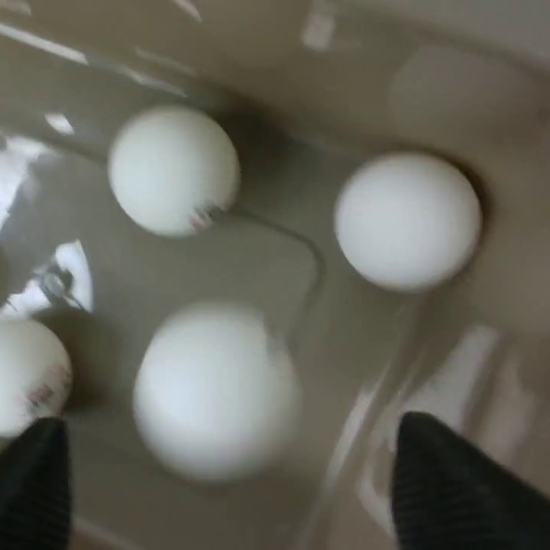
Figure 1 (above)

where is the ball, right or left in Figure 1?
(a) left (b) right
a
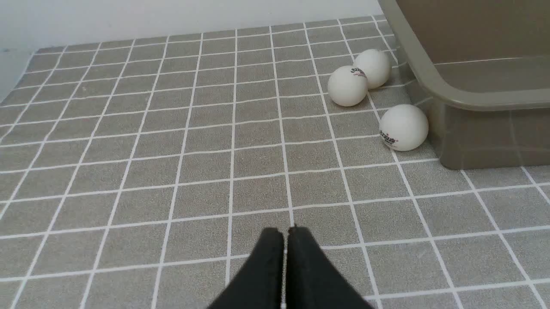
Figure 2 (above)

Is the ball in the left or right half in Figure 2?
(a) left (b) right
b
